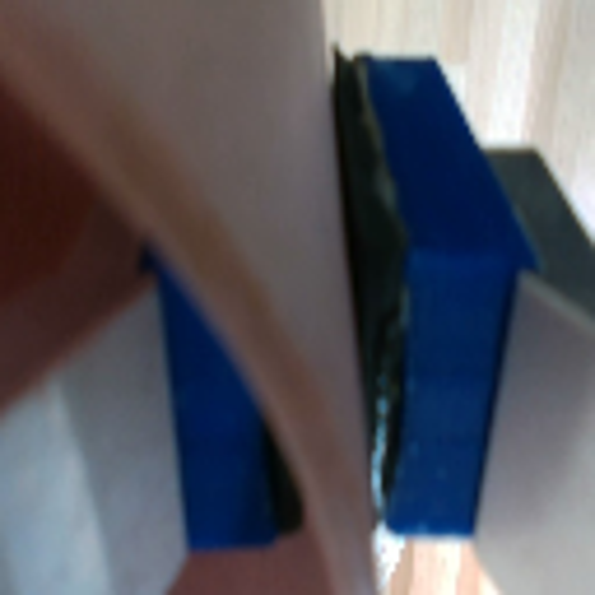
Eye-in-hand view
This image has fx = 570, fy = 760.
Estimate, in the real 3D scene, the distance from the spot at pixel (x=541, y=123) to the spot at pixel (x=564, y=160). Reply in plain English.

43 millimeters or so.

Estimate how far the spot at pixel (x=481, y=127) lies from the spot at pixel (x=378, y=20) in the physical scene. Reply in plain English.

roughly 143 millimeters

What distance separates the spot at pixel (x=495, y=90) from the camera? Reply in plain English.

It's 619 millimeters away.

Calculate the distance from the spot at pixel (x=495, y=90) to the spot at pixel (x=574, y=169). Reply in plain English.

I'd say 115 millimeters.

